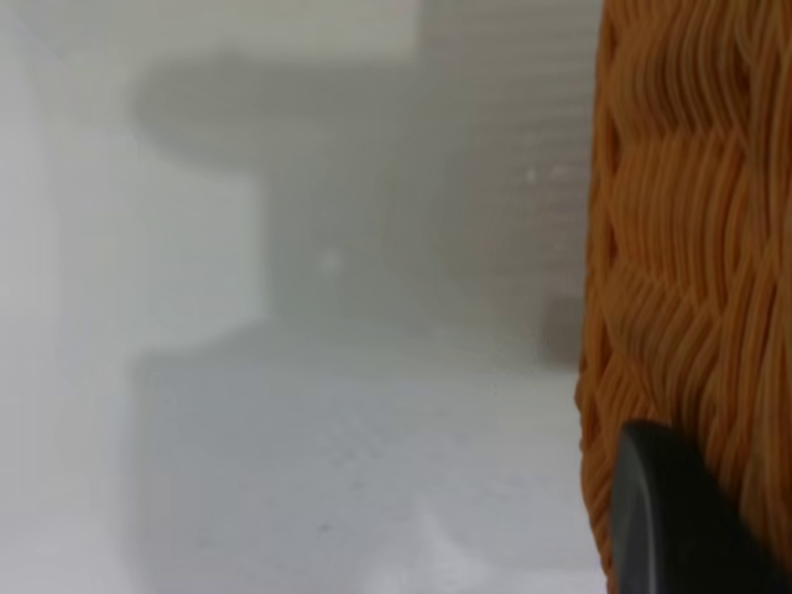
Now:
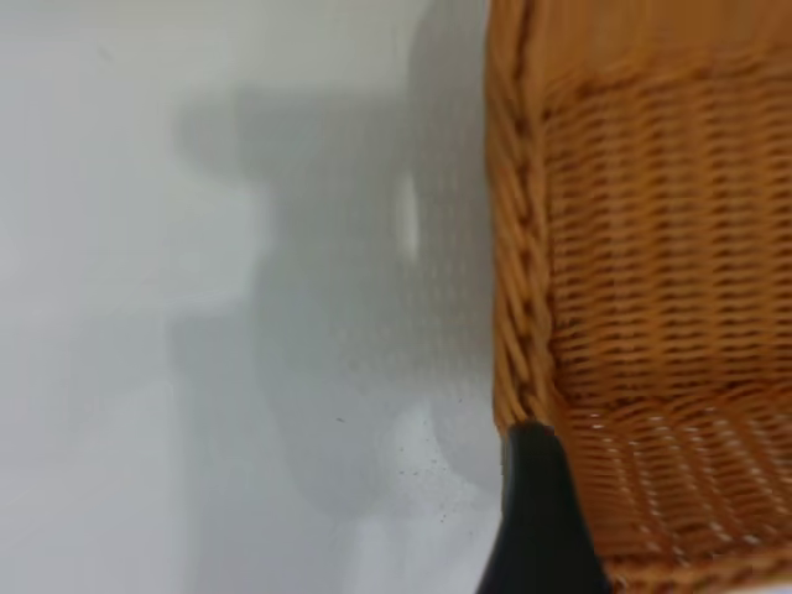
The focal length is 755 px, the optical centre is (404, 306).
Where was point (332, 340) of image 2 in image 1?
[337, 414]
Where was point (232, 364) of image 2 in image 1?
[200, 440]
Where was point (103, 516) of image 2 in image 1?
out of view
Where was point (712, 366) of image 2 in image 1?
out of view
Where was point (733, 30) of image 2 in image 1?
out of view
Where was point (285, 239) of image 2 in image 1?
[283, 277]
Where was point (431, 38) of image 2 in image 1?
[499, 19]
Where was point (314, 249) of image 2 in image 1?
[322, 292]
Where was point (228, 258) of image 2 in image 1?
[204, 298]
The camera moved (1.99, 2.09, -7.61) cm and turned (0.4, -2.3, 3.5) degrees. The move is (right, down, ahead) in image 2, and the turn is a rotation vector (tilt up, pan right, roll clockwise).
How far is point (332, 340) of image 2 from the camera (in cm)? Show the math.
In image 1: (337, 414)
Lens distortion: small
Without the rotation = (337, 414) rotated by (-0.4, 2.3, -3.5) degrees = (374, 422)
Shift in y = 422 - 340 = 82 px
Pixels from centre = 422 - 306 = 116 px
Depth = (focal length × move down - pixels from centre × move ahead) / shift = (755 × 2.09 - 116 × (-7.61)) / 82 = (1577.95 - (-882.76)) / 82 = 2460.71 / 82 = 30.0 cm
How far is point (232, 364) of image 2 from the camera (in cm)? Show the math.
In image 1: (200, 440)
Lens distortion: small
Without the rotation = (200, 440) rotated by (-0.4, 2.3, -3.5) degrees = (241, 455)
Shift in y = 455 - 364 = 91 px
Pixels from centre = 455 - 306 = 149 px
Depth = (focal length × move down - pixels from centre × move ahead) / shift = (755 × 2.09 - 149 × (-7.61)) / 91 = (1577.95 - (-1133.89)) / 91 = 2711.84 / 91 = 29.8 cm
